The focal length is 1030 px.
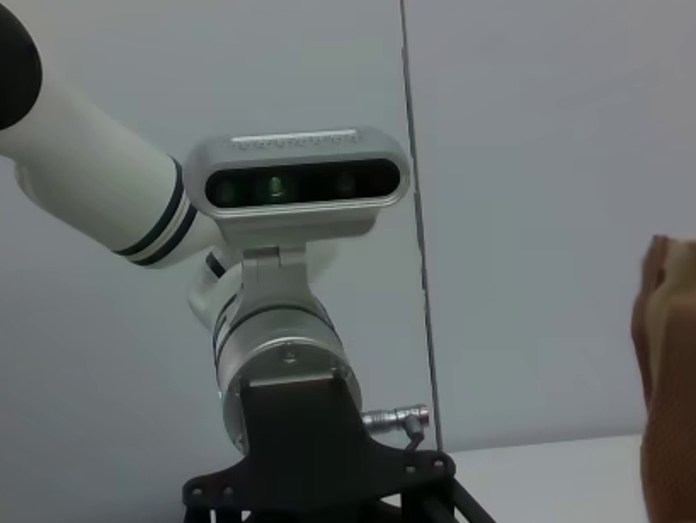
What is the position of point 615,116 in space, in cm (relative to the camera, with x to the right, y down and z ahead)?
(21.2, -11.5, 83.2)

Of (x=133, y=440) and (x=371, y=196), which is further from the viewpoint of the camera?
(x=133, y=440)

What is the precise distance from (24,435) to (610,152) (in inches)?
20.67

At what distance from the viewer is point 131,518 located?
0.85 meters

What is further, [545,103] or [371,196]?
[545,103]

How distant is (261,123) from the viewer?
0.81m

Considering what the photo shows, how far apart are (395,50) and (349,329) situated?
0.23m

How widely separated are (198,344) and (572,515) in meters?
0.32

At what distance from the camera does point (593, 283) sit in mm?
851

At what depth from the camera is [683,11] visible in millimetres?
824

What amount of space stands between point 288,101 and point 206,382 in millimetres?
237

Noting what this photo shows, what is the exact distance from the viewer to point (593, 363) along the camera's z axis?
2.824 feet

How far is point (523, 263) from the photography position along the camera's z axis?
0.84 meters

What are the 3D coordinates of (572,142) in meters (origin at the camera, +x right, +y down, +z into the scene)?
(0.179, -0.095, 0.832)

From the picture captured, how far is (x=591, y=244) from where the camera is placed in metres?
0.85

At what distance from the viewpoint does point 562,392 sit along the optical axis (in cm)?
86.3

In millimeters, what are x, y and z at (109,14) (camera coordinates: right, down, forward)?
(-183, -189, 787)

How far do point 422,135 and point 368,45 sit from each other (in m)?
0.08

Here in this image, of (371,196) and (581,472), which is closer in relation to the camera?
(371,196)

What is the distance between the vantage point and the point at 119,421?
0.84 meters

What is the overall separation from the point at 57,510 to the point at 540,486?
1.281 ft
